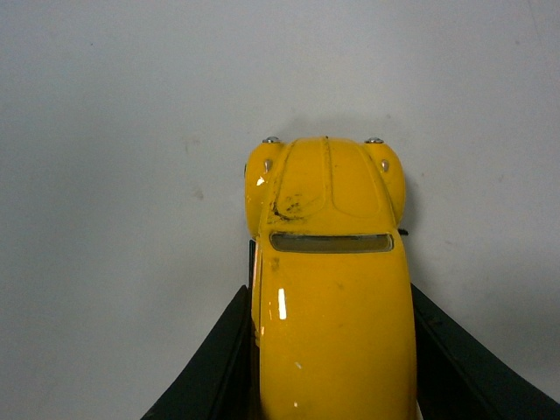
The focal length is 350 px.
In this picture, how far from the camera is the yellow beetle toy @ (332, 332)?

About 7.3 cm

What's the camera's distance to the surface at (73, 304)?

About 10.9 cm

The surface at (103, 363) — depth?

About 10.5 cm

